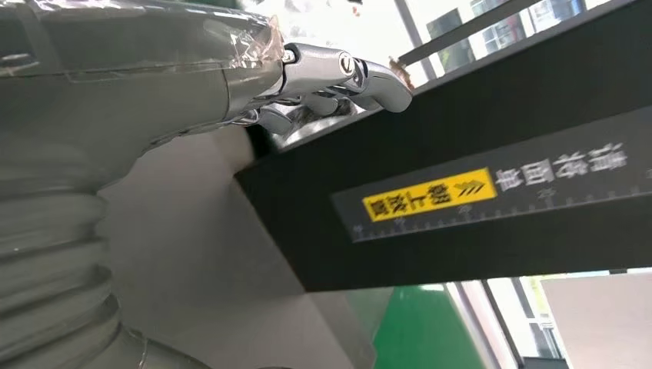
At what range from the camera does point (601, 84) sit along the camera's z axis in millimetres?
165

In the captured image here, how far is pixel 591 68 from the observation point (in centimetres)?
16.5

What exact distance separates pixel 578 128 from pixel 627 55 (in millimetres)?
39

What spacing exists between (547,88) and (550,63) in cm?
1.3

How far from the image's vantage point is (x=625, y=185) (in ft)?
0.59

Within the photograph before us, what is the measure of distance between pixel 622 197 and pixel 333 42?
0.34m

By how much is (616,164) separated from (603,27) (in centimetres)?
7.3

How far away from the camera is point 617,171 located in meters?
0.18

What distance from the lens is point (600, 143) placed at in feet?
0.58

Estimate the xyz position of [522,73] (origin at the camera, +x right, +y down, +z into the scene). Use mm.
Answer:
(107, -62, 179)

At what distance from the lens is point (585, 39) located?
0.16 metres

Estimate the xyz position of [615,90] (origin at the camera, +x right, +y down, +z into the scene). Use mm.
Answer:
(144, -48, 164)

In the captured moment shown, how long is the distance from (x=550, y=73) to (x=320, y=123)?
0.793ft

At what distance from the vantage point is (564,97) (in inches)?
6.88

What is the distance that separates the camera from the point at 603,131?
17.4cm

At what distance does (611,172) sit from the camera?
181mm

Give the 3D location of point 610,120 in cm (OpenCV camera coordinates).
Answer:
(14.7, -3.4, 17.0)
